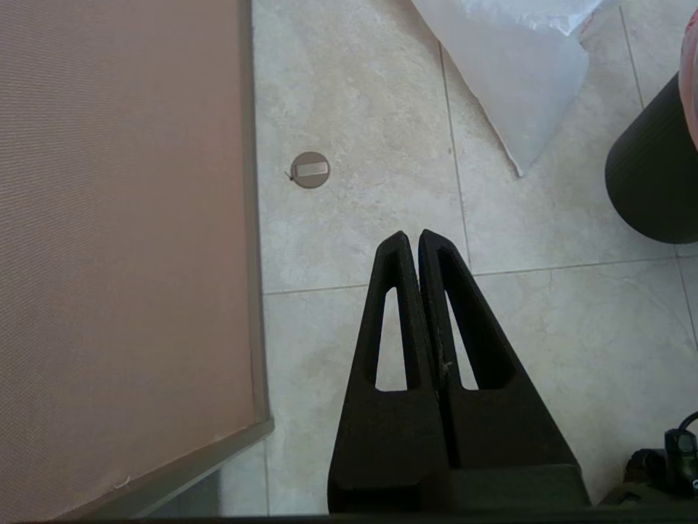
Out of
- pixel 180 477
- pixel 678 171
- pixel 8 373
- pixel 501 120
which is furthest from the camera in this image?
pixel 501 120

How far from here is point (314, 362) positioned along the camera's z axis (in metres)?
0.646

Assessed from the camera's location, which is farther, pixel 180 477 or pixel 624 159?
pixel 624 159

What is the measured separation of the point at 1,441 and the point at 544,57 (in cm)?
65.4

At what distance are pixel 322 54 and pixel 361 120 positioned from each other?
0.134m

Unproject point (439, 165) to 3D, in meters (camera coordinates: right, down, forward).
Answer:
(0.137, -0.145, 0.706)

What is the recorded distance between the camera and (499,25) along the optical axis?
0.610 meters

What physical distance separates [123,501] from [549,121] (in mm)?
648

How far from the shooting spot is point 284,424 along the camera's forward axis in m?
0.627

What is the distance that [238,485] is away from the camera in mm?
613

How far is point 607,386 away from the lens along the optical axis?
2.065 ft

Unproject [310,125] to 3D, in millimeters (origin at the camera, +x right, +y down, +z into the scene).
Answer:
(-58, -208, 729)

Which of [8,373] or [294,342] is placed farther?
[294,342]

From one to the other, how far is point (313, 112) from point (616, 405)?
61.0cm

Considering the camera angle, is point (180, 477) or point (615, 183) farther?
point (615, 183)

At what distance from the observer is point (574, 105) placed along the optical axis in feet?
2.403

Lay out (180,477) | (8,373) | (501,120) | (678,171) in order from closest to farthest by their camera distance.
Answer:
1. (8,373)
2. (180,477)
3. (678,171)
4. (501,120)

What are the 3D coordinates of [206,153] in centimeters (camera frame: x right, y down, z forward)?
(-15.3, -11.6, 51.7)

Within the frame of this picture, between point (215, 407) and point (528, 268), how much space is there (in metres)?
0.457

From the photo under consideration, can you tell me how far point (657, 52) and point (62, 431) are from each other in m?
0.943

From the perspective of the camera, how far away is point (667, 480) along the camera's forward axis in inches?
17.30

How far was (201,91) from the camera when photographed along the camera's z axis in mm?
522

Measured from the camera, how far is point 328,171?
710 mm
